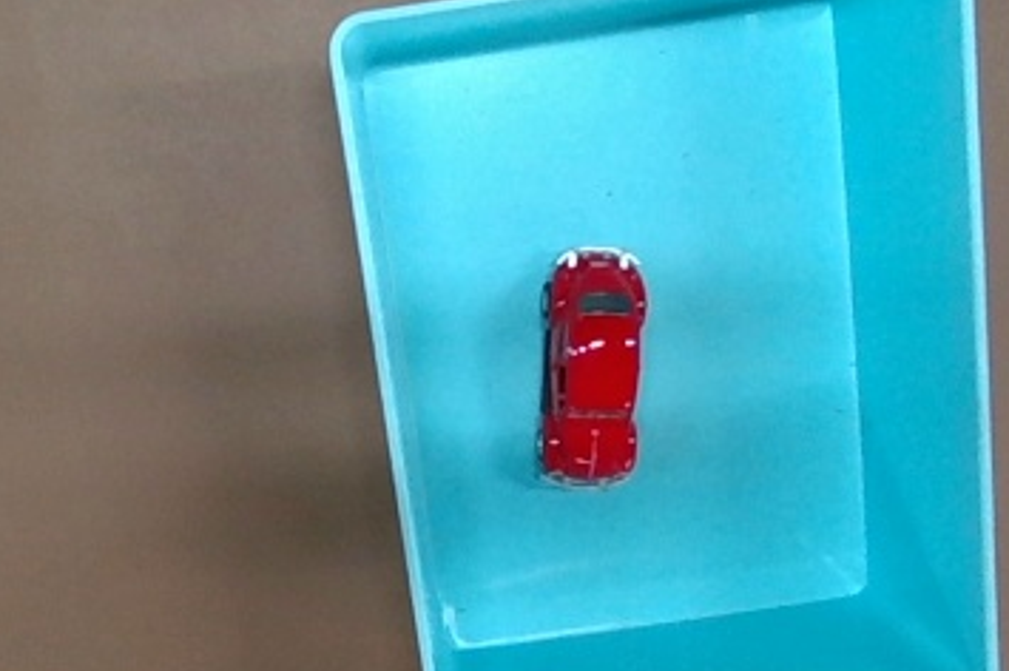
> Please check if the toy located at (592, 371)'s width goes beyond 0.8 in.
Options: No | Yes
Yes
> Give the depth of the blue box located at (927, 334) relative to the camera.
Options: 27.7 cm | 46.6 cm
46.6 cm
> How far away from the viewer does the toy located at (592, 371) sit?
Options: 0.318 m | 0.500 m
0.500 m
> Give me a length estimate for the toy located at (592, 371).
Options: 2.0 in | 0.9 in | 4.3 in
4.3 in
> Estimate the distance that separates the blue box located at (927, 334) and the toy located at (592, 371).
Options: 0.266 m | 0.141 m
0.141 m
